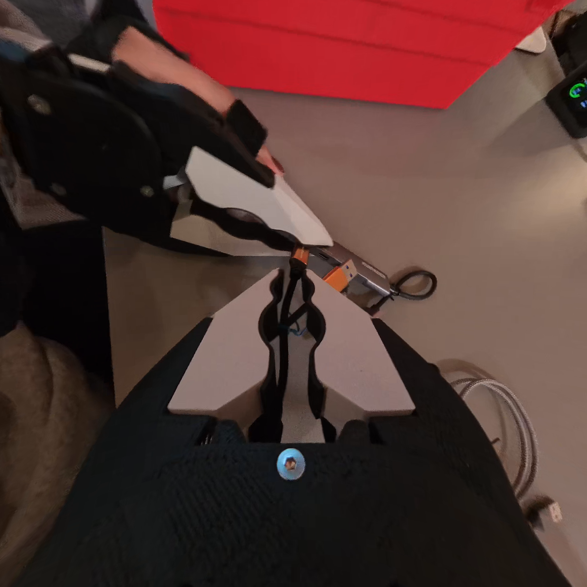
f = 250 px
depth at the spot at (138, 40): 11 cm
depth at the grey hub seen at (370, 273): 19 cm
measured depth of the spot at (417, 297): 21 cm
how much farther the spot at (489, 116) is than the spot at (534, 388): 6 cm
